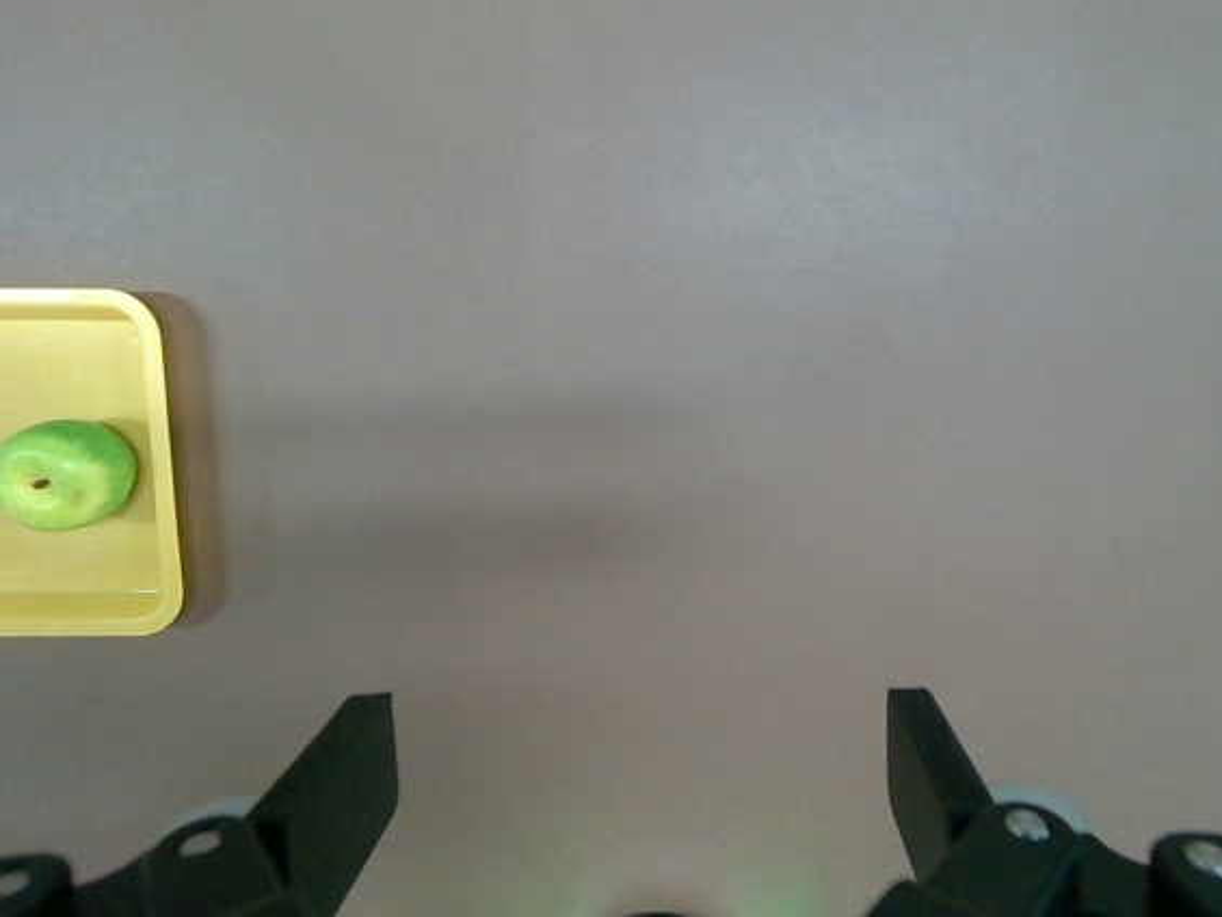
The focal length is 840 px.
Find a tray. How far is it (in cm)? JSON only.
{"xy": [78, 349], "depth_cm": 62.8}
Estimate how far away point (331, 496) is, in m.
0.65
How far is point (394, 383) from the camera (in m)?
0.64
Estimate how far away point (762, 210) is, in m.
0.62
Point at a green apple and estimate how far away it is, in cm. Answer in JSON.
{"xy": [70, 472], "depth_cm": 57.5}
